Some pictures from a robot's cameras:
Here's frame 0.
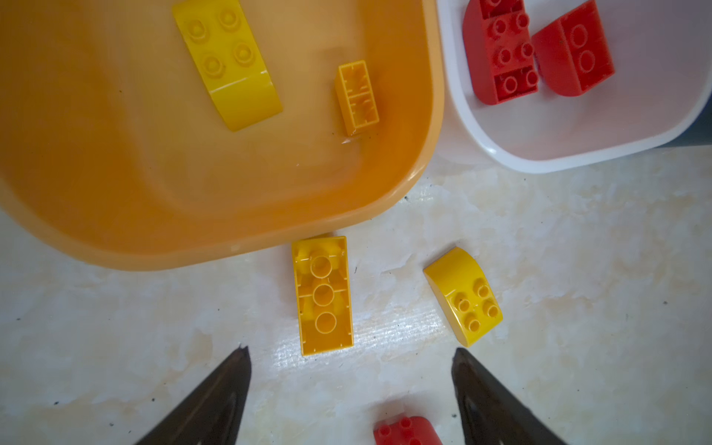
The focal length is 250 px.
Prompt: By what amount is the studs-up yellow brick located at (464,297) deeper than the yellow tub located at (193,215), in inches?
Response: 0.9

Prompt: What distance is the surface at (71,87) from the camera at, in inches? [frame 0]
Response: 4.3

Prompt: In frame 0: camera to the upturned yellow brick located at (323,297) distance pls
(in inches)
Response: 5.9

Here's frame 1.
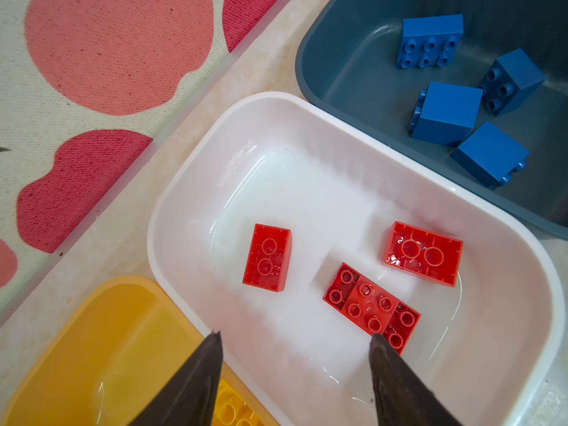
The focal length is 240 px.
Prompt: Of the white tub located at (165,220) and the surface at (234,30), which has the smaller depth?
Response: white tub located at (165,220)

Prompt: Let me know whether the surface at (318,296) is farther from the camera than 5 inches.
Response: yes

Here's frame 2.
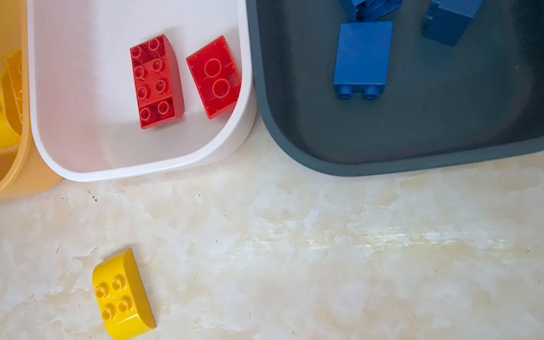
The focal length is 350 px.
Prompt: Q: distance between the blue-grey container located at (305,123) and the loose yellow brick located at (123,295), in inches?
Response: 7.1

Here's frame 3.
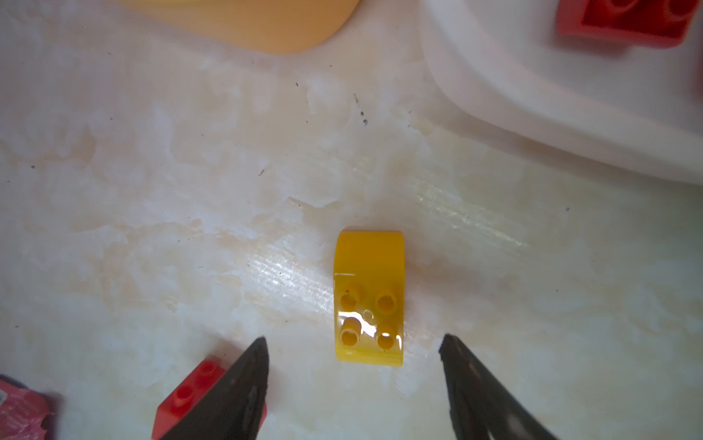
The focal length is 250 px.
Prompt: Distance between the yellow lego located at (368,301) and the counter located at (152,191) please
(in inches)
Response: 5.2

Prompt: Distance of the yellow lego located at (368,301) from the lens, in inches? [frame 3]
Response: 4.3

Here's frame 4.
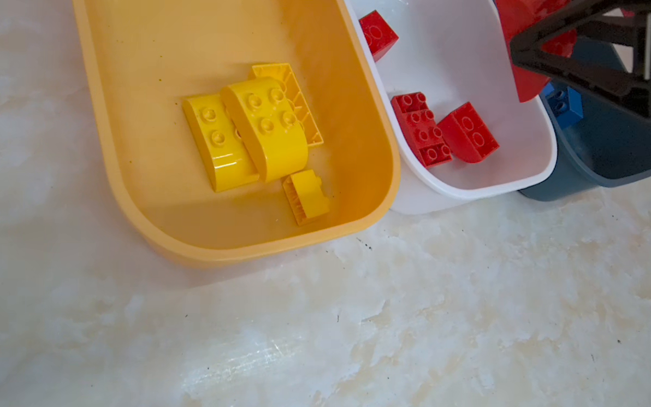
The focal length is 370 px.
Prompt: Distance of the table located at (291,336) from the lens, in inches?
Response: 9.1

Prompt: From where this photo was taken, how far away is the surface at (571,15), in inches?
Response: 7.9

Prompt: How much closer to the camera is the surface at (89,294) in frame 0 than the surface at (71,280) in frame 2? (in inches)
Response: 5.2

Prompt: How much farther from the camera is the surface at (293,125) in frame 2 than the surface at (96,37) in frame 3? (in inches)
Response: 4.8

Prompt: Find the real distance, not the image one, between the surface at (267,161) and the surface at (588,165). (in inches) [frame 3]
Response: 5.8

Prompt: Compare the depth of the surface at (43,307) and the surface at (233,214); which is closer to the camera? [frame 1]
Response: surface at (233,214)

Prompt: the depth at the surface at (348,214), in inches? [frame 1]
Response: 8.4

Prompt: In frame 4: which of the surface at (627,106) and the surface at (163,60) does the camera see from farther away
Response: surface at (163,60)

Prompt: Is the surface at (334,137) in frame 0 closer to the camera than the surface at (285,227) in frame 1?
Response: yes

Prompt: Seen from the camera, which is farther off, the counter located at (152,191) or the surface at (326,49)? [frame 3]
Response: counter located at (152,191)

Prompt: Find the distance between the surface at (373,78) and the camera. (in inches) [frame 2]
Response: 9.2

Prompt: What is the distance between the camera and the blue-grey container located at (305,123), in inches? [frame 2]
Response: 10.0

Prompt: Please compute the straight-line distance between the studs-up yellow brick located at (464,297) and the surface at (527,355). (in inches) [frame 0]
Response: 3.9

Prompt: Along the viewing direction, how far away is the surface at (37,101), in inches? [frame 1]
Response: 9.1

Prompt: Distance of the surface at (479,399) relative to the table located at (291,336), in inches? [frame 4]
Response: 6.0

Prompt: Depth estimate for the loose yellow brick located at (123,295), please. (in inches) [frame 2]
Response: 9.7

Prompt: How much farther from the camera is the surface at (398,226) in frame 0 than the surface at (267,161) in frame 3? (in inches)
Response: 2.0

